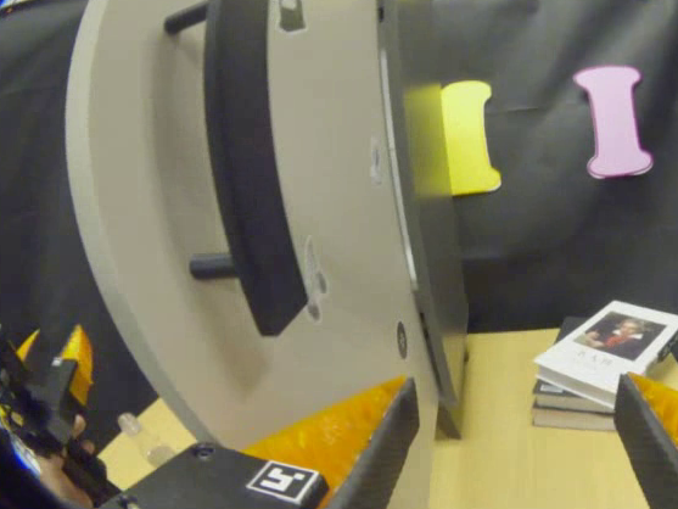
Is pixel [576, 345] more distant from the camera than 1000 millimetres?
Nope.
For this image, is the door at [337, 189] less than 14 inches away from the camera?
Yep.
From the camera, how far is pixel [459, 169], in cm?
It's about 80.9 centimetres away.
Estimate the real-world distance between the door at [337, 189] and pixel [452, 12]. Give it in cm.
Looks like 81.6 centimetres.
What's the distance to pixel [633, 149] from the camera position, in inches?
It's 25.1 inches away.
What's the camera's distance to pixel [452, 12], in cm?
The depth is 76.8 centimetres.
